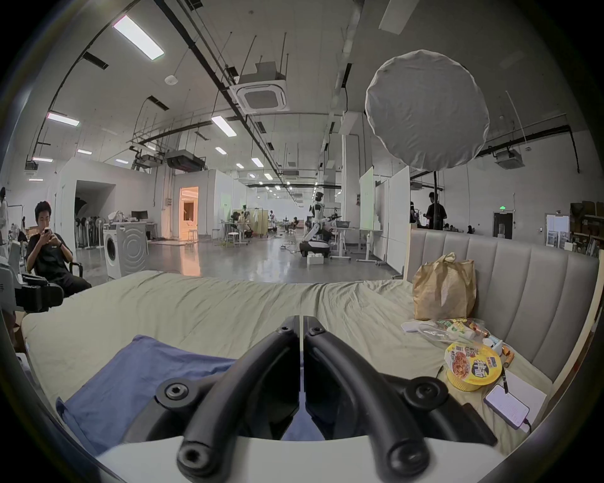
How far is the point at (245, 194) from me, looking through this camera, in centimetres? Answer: 739.4 cm
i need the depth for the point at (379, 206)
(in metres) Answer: 3.871 m
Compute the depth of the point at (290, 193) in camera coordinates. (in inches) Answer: 282.1 in
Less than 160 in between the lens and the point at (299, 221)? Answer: no
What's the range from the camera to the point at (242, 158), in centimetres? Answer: 717.3 cm
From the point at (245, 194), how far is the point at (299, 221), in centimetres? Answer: 271.0 cm
